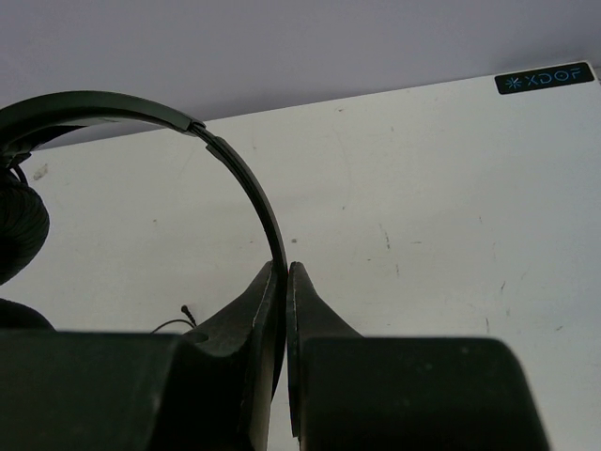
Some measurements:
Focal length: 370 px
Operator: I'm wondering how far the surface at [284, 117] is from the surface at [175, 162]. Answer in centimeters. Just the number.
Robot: 17.7
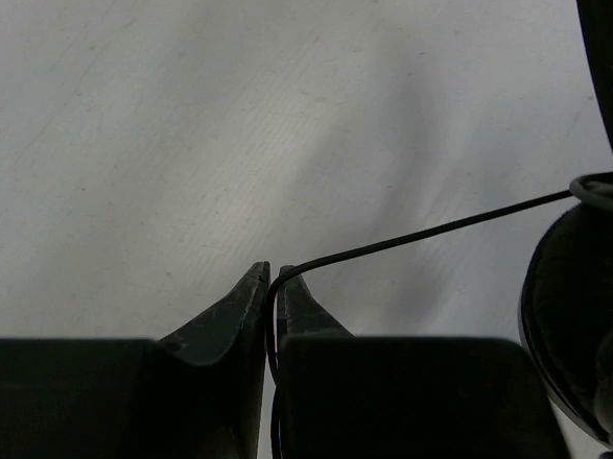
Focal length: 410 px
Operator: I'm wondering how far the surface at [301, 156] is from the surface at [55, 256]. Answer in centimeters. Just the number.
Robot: 12.8
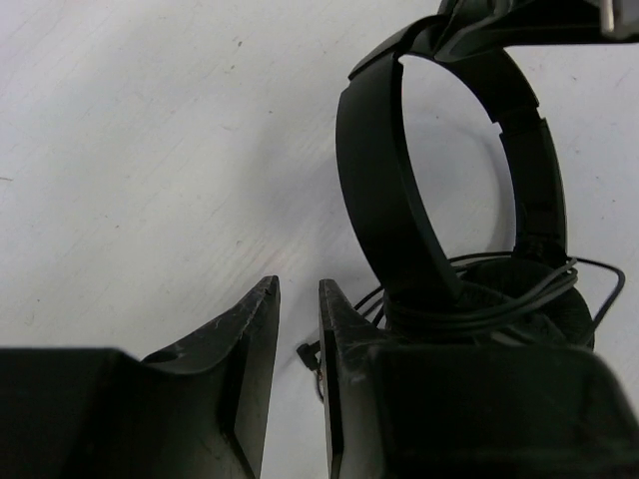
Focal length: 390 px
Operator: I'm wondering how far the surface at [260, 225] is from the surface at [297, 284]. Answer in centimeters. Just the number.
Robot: 3.9
